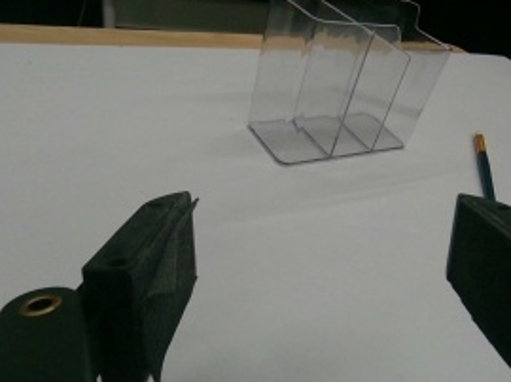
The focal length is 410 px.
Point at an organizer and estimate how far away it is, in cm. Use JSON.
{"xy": [352, 63], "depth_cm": 25.7}
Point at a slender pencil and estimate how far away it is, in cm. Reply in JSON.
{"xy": [483, 167], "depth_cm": 34.6}
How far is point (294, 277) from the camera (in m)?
0.21
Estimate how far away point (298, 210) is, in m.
0.26
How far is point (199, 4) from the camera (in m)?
1.68
